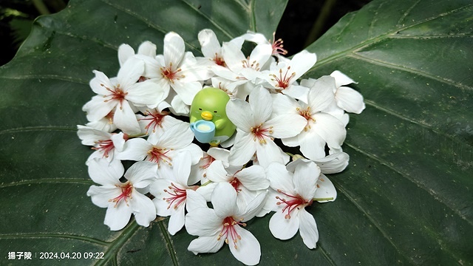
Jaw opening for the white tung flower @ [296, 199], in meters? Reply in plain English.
The span of the white tung flower @ [296, 199] from edge to edge is 0.04 m.

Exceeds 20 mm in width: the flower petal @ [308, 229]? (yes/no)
no

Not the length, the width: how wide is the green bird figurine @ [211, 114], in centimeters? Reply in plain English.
Side to side, the width of the green bird figurine @ [211, 114] is about 2 cm.

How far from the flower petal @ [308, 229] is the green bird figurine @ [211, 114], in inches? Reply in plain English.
The green bird figurine @ [211, 114] and the flower petal @ [308, 229] are 3 in apart.

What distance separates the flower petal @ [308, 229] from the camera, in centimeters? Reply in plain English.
In this image, the depth of the flower petal @ [308, 229] is roughly 36 cm.

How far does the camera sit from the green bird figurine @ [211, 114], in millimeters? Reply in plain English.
The green bird figurine @ [211, 114] is at a depth of 370 mm.

